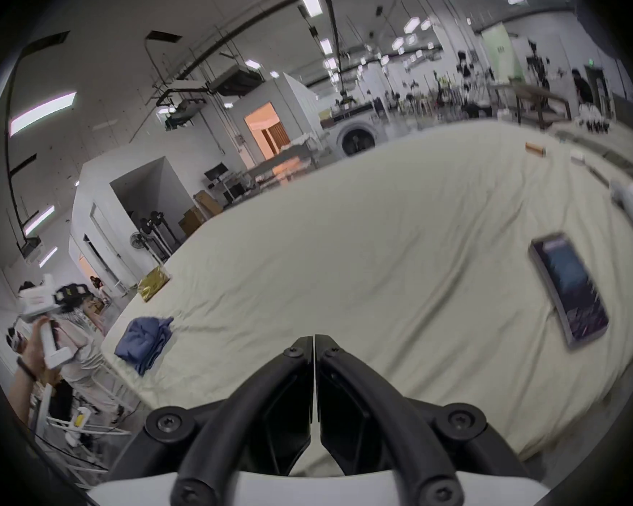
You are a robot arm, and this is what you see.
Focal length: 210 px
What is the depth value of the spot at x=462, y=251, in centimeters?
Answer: ~24.3 cm.
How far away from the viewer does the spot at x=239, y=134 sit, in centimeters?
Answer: ~619.3 cm.
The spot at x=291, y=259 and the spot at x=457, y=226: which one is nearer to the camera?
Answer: The spot at x=457, y=226.
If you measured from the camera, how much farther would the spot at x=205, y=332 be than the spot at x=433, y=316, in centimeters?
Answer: ~15.6 cm.
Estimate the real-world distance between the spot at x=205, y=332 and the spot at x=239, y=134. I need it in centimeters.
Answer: ~770.0 cm.
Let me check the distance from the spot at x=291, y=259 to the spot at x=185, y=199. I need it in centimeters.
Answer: ~610.0 cm.
